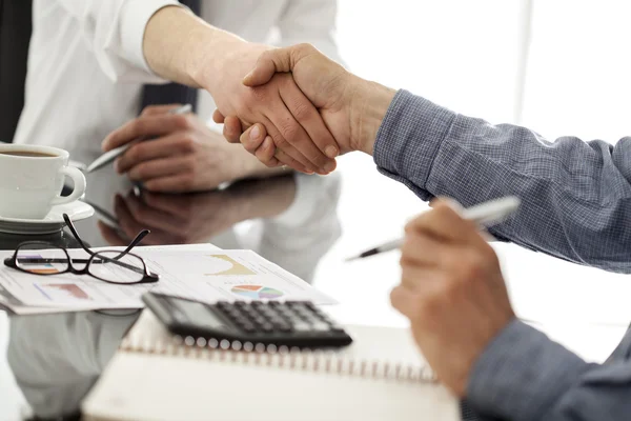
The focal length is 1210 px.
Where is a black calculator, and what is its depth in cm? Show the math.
Location: (249, 322)
Edge pixels: (142, 299), (350, 337)
Size in pixels = sqrt((350 - 142)^2 + (337 - 299)^2) = 211 px
Physical size: about 14.9 cm
Depth = focal length * physical size / size in pixels = 1210 * 14.9 / 211 = 85.4 cm
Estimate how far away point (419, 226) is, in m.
0.827
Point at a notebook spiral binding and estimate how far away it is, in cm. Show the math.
Location: (281, 358)
Edge pixels: (123, 342), (435, 377)
Size in pixels = sqrt((435 - 123)^2 + (377 - 342)^2) = 314 px
Physical size: about 21.3 cm
Depth = focal length * physical size / size in pixels = 1210 * 21.3 / 314 = 82.1 cm
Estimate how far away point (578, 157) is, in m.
1.150
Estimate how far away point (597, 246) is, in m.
1.110
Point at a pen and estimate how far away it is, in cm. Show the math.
Location: (472, 215)
Edge pixels: (346, 259), (518, 202)
Size in pixels = sqrt((518 - 346)^2 + (259 - 202)^2) = 181 px
Physical size: about 12.4 cm
Depth = focal length * physical size / size in pixels = 1210 * 12.4 / 181 = 82.9 cm
